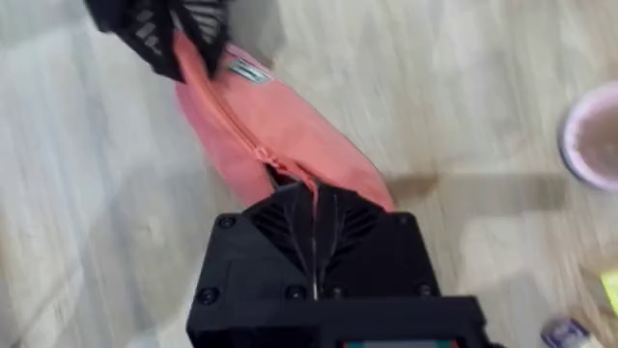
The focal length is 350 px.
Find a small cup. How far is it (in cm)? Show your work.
Pixel: (589, 134)
Endpoints: (588, 93), (588, 183)
Apparent size = 183 − 93 = 90 px
Physical size ≈ 6.7 cm
Distance from the camera = focal length × physical size ÷ apparent size = 350 × 6.7 ÷ 90 = 26.1 cm
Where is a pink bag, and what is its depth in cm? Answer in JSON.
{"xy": [258, 126], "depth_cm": 25.4}
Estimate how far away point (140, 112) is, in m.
0.347
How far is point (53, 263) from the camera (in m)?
0.371
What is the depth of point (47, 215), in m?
0.370
